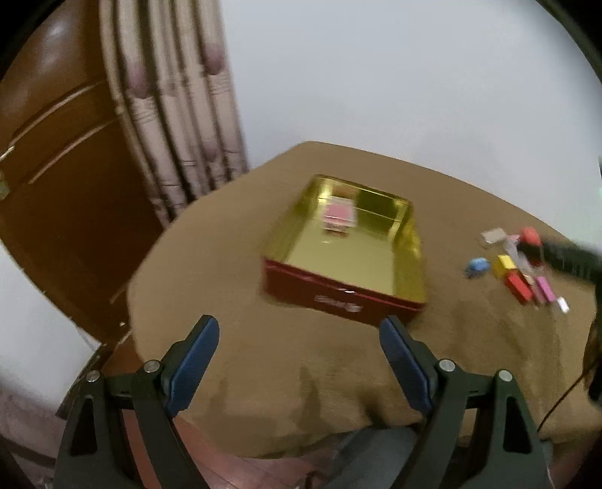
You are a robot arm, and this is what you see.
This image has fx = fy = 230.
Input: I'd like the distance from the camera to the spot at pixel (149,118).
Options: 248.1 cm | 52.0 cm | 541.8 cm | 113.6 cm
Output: 52.0 cm
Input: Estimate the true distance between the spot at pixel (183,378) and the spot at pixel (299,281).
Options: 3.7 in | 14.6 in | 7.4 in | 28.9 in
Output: 7.4 in
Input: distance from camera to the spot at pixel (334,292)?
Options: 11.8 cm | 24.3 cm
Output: 24.3 cm
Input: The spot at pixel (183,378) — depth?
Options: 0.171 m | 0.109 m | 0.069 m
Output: 0.069 m
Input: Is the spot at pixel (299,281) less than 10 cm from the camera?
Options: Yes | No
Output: No
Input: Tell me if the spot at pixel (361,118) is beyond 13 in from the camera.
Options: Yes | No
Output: Yes
